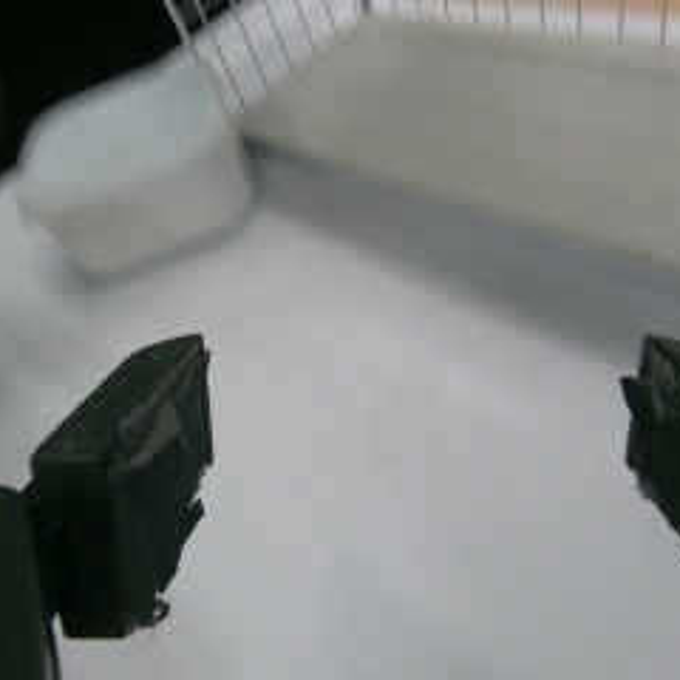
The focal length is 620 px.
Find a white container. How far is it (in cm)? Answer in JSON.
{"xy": [131, 162], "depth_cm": 32.6}
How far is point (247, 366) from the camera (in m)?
0.302
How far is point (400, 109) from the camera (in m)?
0.373
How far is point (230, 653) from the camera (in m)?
0.220
